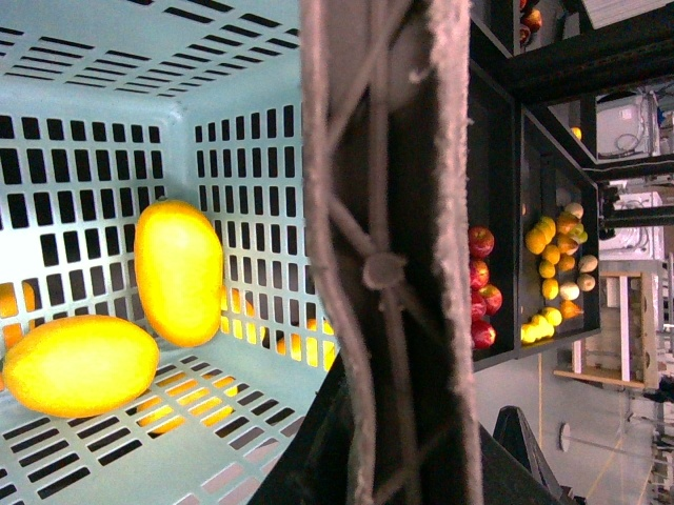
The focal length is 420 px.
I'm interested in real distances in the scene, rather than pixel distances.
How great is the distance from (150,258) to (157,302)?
1.29 inches

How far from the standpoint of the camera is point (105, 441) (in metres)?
0.250

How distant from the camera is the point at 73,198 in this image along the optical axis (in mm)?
276

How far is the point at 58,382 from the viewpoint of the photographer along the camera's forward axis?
24.1 cm

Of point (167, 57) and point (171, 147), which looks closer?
point (167, 57)

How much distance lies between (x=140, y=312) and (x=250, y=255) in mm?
98

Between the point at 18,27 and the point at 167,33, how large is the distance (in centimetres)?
6.0

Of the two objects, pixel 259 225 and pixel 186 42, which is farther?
pixel 259 225

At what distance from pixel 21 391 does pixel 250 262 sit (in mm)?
155

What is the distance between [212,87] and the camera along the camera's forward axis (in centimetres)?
28.4

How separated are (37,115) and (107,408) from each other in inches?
7.41

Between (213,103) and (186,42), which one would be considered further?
(213,103)

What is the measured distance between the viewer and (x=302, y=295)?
0.285 metres

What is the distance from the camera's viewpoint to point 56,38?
0.192 m

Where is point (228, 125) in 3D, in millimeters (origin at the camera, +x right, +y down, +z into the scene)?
(-78, -95, 302)

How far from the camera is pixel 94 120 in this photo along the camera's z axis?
279 mm

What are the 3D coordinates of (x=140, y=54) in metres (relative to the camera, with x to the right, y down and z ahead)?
(-0.103, -0.107, 0.218)

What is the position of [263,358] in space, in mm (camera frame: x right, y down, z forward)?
(-54, 74, 312)

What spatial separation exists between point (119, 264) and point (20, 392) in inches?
3.98

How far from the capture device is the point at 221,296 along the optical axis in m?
0.329

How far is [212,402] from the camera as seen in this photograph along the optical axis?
282 mm
